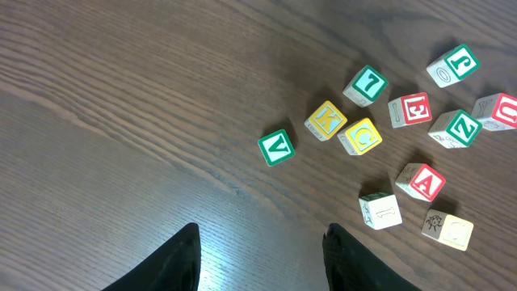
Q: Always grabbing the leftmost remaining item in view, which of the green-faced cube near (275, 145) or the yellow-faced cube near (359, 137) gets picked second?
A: the yellow-faced cube
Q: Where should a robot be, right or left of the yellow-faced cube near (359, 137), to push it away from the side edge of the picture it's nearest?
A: right
